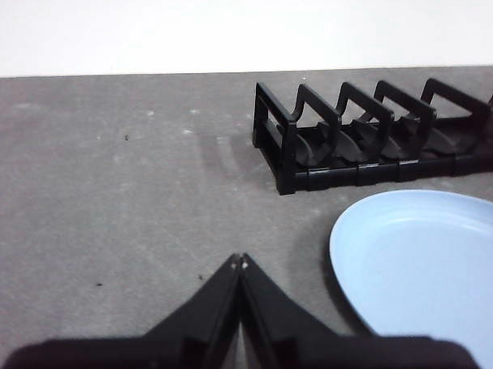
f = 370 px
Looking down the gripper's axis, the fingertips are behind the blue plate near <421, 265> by 134mm.
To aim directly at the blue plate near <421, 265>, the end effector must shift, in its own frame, down.
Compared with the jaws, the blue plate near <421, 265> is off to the right.
